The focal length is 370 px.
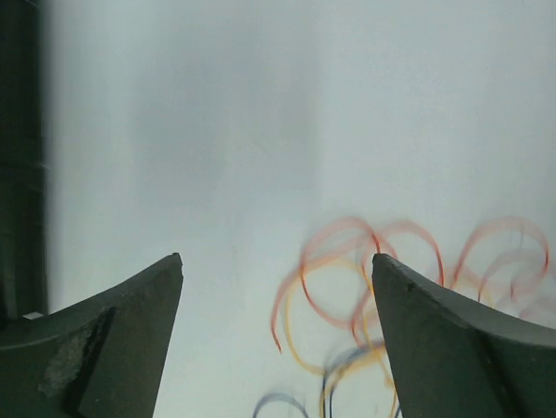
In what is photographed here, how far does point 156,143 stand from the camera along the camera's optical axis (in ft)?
0.914

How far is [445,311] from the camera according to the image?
8.5cm

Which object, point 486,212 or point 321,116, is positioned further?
point 486,212

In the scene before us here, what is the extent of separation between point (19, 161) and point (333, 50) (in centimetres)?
23.9

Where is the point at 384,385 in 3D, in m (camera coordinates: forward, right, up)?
(0.337, 0.099, -0.164)

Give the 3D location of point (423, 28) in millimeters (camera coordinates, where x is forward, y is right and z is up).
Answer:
(299, 119, 147)

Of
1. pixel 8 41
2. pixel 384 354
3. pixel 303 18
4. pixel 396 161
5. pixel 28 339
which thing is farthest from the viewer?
pixel 384 354

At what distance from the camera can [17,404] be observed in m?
0.058

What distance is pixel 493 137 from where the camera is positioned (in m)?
0.320

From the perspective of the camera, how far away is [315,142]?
0.297m

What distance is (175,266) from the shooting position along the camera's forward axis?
5.42 inches

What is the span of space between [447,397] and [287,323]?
0.242 m

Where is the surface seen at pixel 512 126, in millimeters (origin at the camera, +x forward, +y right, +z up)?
(322, 207, 72)

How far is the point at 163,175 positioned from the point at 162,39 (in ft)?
0.327

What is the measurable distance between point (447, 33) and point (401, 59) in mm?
45

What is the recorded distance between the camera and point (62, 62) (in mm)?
262

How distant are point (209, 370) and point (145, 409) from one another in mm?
219

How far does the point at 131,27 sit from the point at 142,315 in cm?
23.8

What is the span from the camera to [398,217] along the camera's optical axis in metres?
0.316

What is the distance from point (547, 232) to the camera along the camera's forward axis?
34.1cm

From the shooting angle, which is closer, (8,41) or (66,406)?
(66,406)

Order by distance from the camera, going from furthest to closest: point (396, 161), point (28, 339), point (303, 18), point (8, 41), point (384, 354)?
point (384, 354)
point (396, 161)
point (303, 18)
point (8, 41)
point (28, 339)

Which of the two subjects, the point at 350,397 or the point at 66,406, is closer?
the point at 66,406
